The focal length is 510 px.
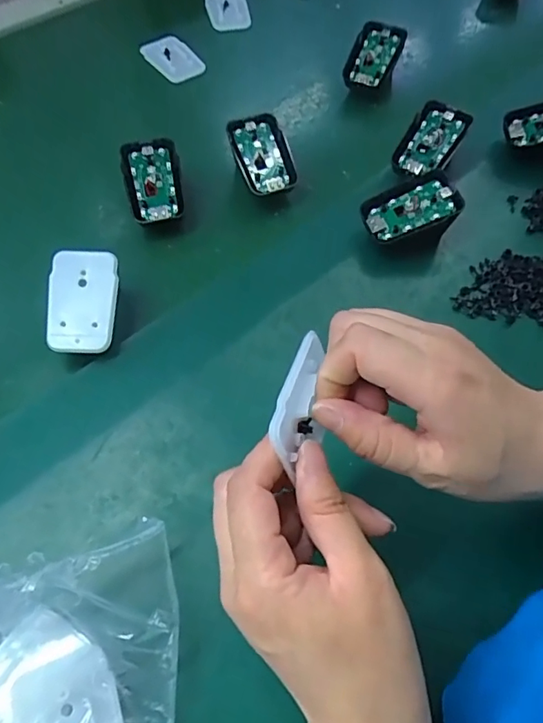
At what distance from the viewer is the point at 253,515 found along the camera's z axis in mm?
190

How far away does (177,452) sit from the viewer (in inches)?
12.51

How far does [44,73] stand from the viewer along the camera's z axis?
0.623 meters

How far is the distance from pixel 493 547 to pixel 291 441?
0.148 metres

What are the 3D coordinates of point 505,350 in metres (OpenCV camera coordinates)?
(0.171, -0.008, 0.370)

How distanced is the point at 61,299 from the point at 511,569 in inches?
12.50

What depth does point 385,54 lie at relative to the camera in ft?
1.580

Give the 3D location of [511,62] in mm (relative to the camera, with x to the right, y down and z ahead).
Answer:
(335, -417, 708)

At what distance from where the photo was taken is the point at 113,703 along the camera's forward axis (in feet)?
0.791

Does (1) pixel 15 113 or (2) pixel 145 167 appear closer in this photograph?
(2) pixel 145 167

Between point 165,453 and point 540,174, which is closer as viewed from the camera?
point 165,453

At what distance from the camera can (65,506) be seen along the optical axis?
0.977ft

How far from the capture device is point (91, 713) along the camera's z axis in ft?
0.780

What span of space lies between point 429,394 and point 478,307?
205 mm

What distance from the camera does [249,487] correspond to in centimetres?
19.4

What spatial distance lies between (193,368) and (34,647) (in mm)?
180

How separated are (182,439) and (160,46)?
42.1cm

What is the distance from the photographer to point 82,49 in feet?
1.985

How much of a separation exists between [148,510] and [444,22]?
0.702 metres

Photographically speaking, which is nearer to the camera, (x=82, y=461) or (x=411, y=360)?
(x=411, y=360)

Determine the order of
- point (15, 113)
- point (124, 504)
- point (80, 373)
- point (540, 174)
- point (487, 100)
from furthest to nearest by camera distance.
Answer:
point (487, 100) > point (15, 113) > point (540, 174) > point (80, 373) > point (124, 504)

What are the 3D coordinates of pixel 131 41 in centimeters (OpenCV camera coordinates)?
(-16.4, -37.5, 59.5)

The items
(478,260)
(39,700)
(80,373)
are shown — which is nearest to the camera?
(39,700)
